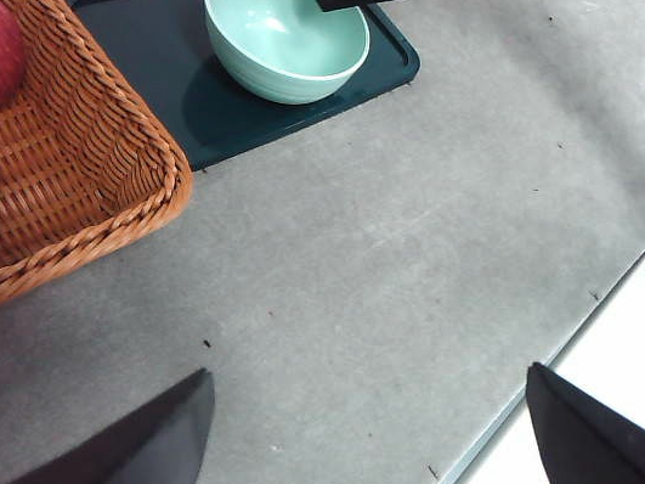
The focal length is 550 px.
Question: Which of the tray @ x=146, y=22 and the wicker basket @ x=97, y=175 sits nearer to my fingertips?
Answer: wicker basket

Question: from the fingertips, is the pale green bowl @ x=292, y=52 under 60 cm away
(Y/N)
Answer: Y

